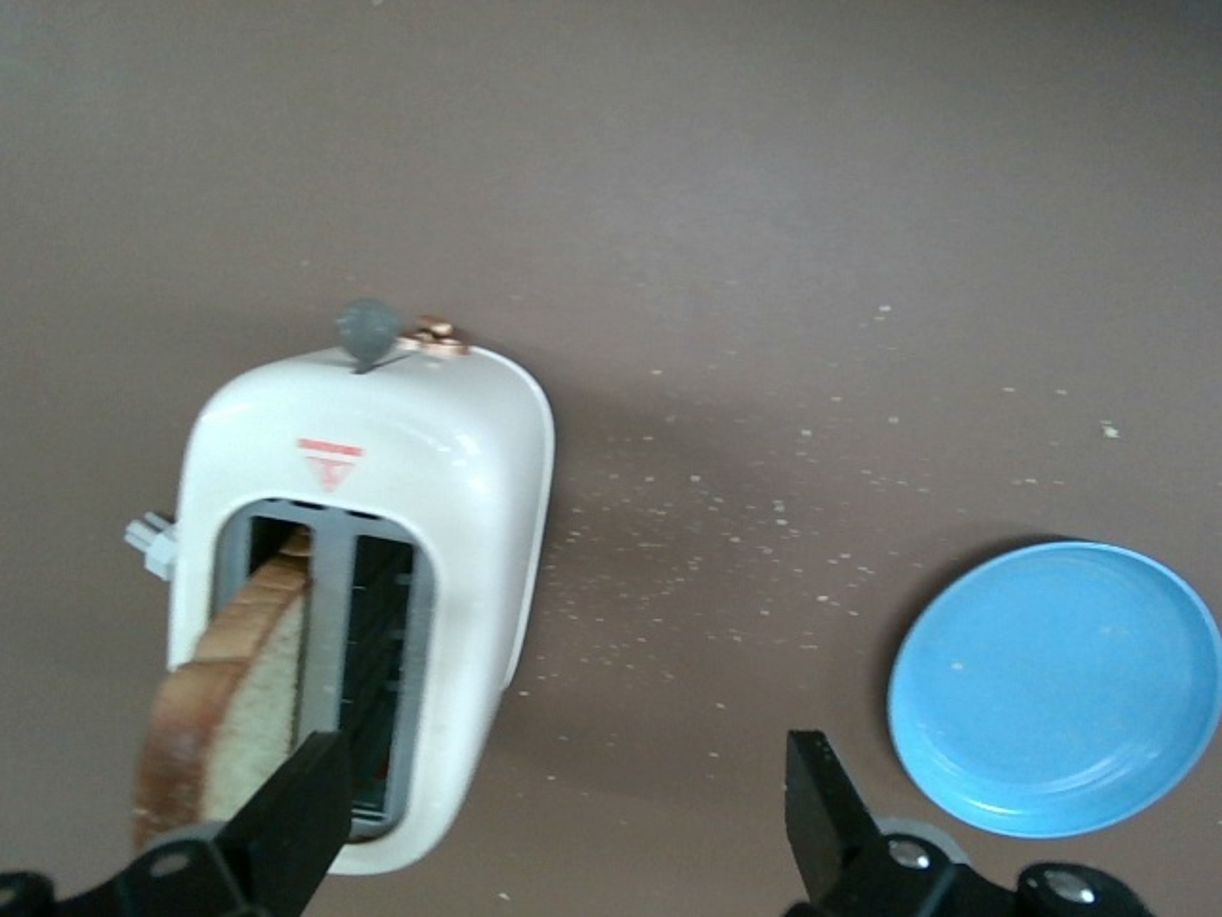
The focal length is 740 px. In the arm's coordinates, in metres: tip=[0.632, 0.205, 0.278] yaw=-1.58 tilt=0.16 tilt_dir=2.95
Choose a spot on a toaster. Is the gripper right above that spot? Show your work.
Toaster: pixel (396, 444)
Spot straight below the gripper: (613, 453)
Error right in the image ≈ -0.074 m
Error up in the image ≈ 0.043 m
Image right, in the arm's axes = (cos(yaw), sin(yaw)) = (cos(-1.58), sin(-1.58)) = (-0.009, -1.000)
Image up, in the arm's axes = (-sin(yaw), cos(yaw)) = (1.000, -0.009)
Move = error right × image right + error up × image up = -0.074 × (-0.009, -1.000) + 0.043 × (1.000, -0.009) = (0.044, 0.074) m
Goal = tip + move = (0.632, 0.205) + (0.044, 0.074) = (0.676, 0.279) m
Distance to move = √(0.044² + 0.074²) = 0.086 m
Lined up (within 0.02 m)? 0.086 ≥ 0.02, so no
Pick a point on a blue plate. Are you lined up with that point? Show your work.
Blue plate: pixel (1054, 702)
Spot straight below the gripper: (613, 453)
Error right in the image ≈ 0.276 m
Error up in the image ≈ -0.164 m
Image right, in the arm's axes = (cos(yaw), sin(yaw)) = (cos(-1.58), sin(-1.58)) = (-0.009, -1.000)
Image up, in the arm's axes = (-sin(yaw), cos(yaw)) = (1.000, -0.009)
Move = error right × image right + error up × image up = 0.276 × (-0.009, -1.000) + (-0.164) × (1.000, -0.009) = (-0.166, -0.275) m
Goal = tip + move = (0.632, 0.205) + (-0.166, -0.275) = (0.466, -0.070) m
Distance to move = √((-0.166)² + (-0.275)²) = 0.321 m
Lined up (within 0.02 m)? 0.321 ≥ 0.02, so no
